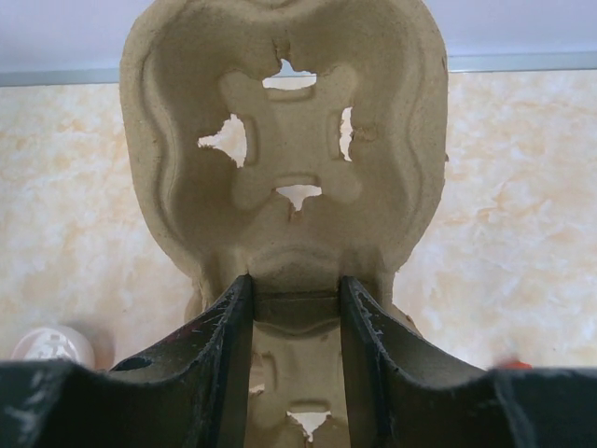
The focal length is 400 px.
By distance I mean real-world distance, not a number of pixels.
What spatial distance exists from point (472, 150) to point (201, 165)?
0.395 m

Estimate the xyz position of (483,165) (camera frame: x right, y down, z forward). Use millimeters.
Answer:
(211, -66, 451)

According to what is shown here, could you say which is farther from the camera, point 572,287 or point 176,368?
point 572,287

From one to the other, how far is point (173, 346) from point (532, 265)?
433 mm

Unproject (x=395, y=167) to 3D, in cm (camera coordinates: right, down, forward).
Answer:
(3.2, -1.9, 13.5)

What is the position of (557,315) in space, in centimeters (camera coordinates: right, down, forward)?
(26.5, 9.4, 40.2)

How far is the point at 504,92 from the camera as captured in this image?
469mm

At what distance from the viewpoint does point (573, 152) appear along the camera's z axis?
1.439ft

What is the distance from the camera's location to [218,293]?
0.481 feet

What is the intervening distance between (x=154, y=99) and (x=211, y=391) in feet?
0.326

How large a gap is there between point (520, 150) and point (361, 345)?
0.447 meters

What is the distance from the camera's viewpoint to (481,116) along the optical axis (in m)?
0.466

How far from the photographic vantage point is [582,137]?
1.446 ft

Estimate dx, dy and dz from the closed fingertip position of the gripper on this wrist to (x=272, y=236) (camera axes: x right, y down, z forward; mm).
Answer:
(-10, -17, 2)

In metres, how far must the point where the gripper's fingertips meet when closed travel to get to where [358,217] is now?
0.033

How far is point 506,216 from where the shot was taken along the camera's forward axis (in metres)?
0.434

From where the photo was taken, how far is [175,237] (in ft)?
0.459

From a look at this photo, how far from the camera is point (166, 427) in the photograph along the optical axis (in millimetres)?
53

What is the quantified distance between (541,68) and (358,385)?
52.4 cm

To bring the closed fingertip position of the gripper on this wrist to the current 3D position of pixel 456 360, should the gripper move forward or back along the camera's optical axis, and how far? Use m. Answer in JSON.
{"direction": "back", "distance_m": 0.075}

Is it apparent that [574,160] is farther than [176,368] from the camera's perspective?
Yes

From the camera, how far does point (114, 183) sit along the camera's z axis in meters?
0.524

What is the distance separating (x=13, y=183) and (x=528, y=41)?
0.680m

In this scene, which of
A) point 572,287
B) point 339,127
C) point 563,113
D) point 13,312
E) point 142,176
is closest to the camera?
point 142,176

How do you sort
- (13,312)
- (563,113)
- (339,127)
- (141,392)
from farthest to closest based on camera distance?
(13,312) → (563,113) → (339,127) → (141,392)

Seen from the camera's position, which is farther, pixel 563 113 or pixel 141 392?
pixel 563 113

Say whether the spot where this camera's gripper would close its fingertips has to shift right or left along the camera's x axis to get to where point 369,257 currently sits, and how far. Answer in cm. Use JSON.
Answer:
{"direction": "right", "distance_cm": 2.5}
